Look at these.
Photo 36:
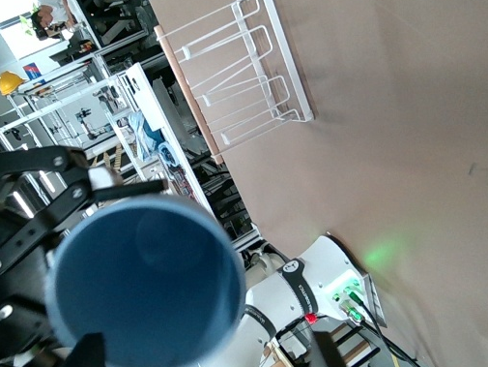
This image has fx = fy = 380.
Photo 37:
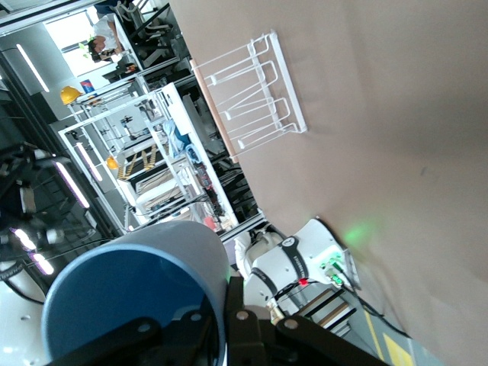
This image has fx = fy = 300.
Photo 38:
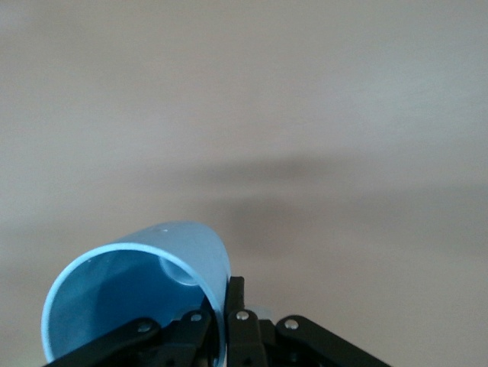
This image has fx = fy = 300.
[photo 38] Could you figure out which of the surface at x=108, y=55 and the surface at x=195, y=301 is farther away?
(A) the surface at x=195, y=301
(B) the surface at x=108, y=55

B

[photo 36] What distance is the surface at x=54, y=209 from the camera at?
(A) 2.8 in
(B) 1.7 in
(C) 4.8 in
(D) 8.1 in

D

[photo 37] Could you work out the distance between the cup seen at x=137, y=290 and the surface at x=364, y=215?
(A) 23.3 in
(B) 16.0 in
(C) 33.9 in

A

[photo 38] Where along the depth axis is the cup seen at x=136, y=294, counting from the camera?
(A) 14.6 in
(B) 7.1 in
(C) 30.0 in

B

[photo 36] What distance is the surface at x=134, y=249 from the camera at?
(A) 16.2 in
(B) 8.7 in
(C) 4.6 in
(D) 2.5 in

B

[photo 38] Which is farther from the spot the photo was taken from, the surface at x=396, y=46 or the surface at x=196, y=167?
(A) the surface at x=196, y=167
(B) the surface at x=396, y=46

A

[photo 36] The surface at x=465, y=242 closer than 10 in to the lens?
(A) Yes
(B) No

B

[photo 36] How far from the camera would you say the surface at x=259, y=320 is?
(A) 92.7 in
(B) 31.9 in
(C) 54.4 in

B

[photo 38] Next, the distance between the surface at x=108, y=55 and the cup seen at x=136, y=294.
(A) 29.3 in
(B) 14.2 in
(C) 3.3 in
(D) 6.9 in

B

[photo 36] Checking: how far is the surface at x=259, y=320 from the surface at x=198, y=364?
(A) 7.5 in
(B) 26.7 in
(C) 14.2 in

B

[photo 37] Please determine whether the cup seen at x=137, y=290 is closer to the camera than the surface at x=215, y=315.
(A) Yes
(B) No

B

